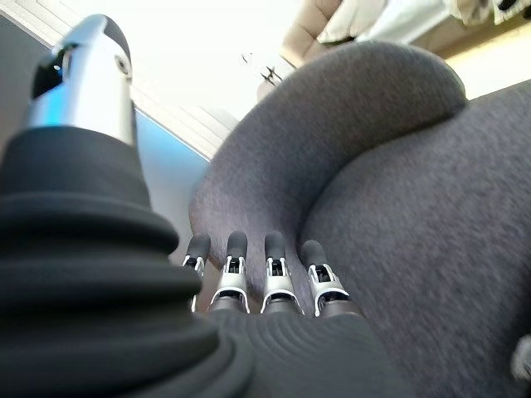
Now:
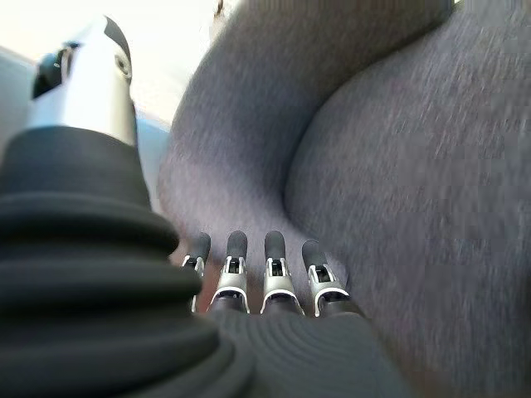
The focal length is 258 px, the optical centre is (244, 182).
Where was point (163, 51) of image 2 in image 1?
[214, 100]
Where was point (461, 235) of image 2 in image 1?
[446, 288]
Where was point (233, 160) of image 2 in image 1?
[258, 197]
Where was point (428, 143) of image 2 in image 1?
[429, 209]
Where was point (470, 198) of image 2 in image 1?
[456, 258]
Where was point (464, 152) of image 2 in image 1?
[456, 220]
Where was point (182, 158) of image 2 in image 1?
[216, 187]
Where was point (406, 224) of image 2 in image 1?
[402, 274]
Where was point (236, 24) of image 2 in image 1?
[281, 90]
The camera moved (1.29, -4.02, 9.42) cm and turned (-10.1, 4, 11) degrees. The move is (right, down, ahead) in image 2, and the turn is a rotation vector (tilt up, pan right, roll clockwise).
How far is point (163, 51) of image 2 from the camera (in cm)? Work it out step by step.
Match in image 1: (214, 100)
Lens distortion: small
Without the rotation = (214, 100) rotated by (10.1, -4, -11) degrees = (172, 55)
Shift in x = 172 - 163 = 9 px, too small to triangulate
Depth ≈ 153.2 cm
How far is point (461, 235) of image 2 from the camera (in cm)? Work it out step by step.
Match in image 1: (446, 288)
Lens distortion: too large to triangulate
Depth ≈ 33.9 cm
